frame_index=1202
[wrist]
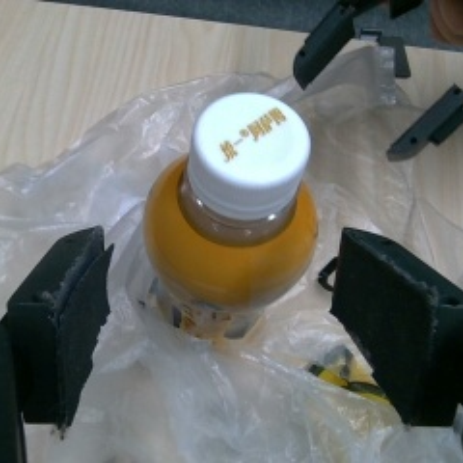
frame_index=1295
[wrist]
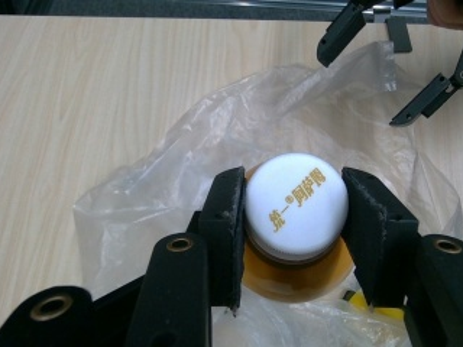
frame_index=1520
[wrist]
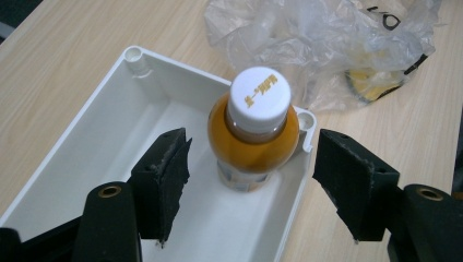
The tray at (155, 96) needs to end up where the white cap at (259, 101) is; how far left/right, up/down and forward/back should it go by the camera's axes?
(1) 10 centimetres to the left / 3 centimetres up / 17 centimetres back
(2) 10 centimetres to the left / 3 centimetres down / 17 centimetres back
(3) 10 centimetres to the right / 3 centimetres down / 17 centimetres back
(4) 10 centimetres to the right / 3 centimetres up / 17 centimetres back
3
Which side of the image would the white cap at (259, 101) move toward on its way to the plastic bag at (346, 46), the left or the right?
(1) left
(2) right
2
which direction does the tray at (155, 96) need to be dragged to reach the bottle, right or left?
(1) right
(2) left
1
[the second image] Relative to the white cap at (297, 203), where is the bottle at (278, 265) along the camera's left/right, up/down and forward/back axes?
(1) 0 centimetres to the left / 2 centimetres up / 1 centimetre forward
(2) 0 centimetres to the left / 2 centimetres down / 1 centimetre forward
2
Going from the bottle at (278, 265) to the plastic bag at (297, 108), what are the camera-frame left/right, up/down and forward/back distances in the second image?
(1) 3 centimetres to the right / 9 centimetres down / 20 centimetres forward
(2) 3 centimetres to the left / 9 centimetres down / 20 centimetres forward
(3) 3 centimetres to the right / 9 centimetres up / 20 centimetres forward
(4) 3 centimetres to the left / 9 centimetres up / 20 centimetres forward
3
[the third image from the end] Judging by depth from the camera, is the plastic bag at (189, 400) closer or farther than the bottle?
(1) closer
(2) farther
2
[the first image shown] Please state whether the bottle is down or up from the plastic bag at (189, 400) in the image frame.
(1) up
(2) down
1
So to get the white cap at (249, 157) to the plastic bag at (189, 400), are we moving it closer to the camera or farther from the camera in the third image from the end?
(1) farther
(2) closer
1
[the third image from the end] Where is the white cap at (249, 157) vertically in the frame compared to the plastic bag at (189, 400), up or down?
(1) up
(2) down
1
